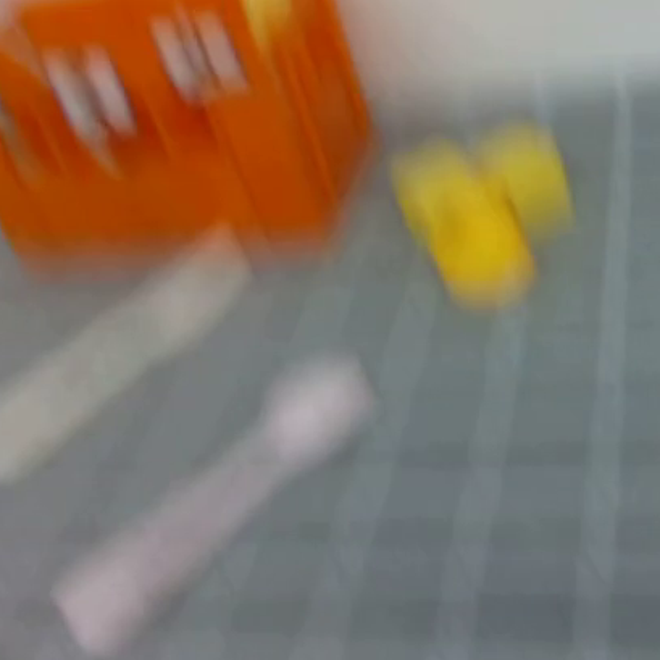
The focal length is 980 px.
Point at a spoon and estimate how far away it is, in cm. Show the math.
Location: (221, 502)
Opposite edges: (69, 632), (360, 369)
Size in pixels = sqrt((360 - 69)^2 + (632 - 369)^2) = 392 px
Physical size: about 16.2 cm
Depth = focal length * physical size / size in pixels = 980 * 16.2 / 392 = 40.5 cm
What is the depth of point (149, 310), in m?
0.512
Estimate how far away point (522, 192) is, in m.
0.485
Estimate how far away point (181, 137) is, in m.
0.510
